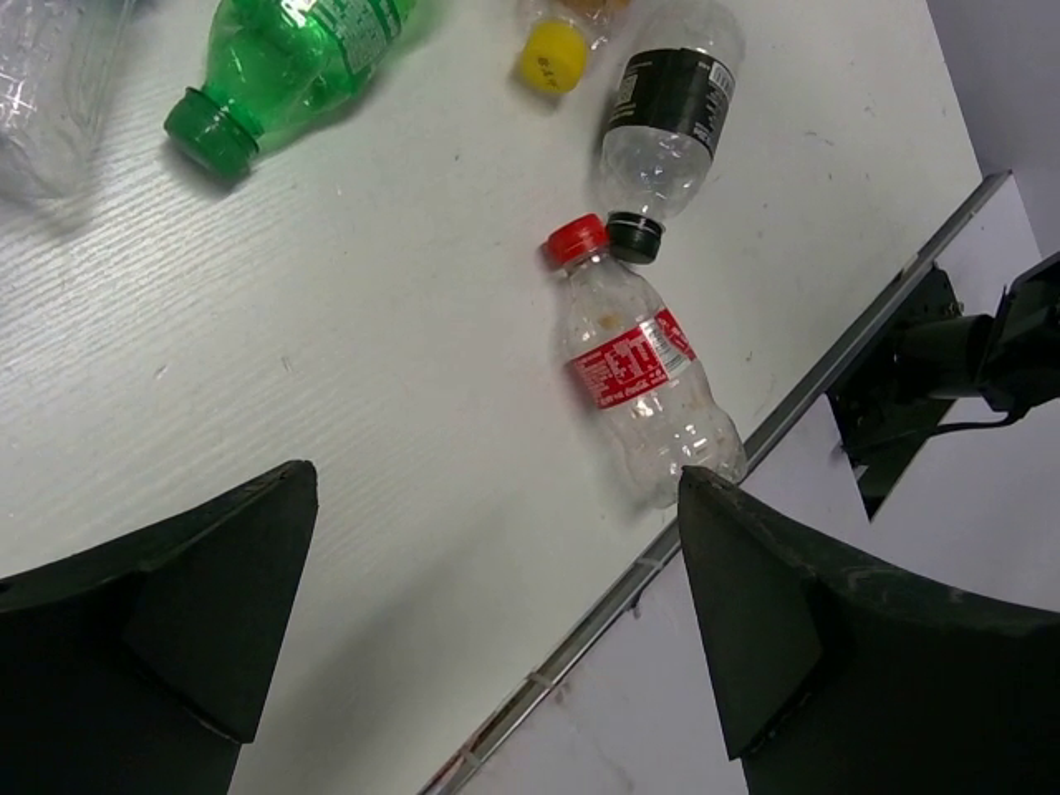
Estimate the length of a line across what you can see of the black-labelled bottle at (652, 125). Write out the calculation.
Real size ≈ 5.8 cm
Edges: (612, 113), (717, 145)
Size in pixels = sqrt((717 - 612)^2 + (145 - 113)^2) = 110 px
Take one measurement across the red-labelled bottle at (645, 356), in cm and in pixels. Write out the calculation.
Real size ≈ 5.8 cm
Edges: (584, 387), (685, 337)
Size in pixels = sqrt((685 - 584)^2 + (387 - 337)^2) = 113 px
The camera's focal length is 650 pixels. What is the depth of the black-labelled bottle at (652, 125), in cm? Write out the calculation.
Depth = focal length * real size / size in pixels = 650 * 5.8 / 110 = 34.3 cm
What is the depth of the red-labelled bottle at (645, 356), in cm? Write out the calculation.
Depth = focal length * real size / size in pixels = 650 * 5.8 / 113 = 33.4 cm
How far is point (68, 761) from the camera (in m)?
0.07
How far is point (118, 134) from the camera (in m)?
0.25
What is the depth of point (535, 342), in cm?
35.0
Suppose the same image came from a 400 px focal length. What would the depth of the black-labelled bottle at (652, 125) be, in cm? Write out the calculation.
Depth = focal length * real size / size in pixels = 400 * 5.8 / 110 = 21.1 cm
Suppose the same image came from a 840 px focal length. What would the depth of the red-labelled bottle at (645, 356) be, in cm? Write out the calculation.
Depth = focal length * real size / size in pixels = 840 * 5.8 / 113 = 43.1 cm
